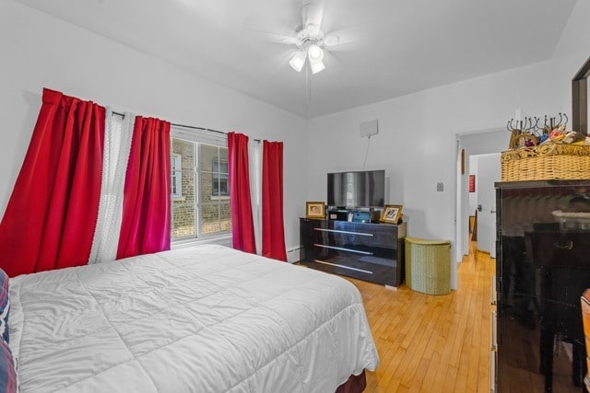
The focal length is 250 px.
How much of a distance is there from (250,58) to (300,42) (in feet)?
1.89

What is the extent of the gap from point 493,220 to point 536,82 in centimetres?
285

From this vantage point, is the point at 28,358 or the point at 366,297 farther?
the point at 366,297

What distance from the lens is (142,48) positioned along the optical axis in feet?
7.35

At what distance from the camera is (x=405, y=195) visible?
3.37 m

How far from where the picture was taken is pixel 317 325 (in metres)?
1.17

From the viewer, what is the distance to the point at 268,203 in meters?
3.37

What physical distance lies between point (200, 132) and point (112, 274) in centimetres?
171

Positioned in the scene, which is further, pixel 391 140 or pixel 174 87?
pixel 391 140

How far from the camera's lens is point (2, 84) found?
1665mm

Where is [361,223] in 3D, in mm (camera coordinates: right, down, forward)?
(887, 355, 3254)

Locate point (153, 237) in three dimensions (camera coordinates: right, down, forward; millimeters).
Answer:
(-1322, 388, 2291)

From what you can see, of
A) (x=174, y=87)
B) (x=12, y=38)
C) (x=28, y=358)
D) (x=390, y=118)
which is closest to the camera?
(x=28, y=358)

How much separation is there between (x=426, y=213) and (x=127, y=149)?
11.2ft

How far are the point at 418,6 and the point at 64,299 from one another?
2.78 m

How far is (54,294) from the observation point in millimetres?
1294

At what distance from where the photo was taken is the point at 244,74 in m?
2.68

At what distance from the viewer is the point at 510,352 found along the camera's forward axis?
3.20ft

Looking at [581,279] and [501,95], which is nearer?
[581,279]

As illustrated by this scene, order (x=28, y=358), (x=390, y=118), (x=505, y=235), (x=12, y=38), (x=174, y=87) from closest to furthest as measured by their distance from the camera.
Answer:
(x=28, y=358), (x=505, y=235), (x=12, y=38), (x=174, y=87), (x=390, y=118)

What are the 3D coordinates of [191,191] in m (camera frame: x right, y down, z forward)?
(-1.23, -0.05, 2.90)

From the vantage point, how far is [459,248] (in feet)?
13.2

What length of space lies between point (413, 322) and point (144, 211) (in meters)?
2.69
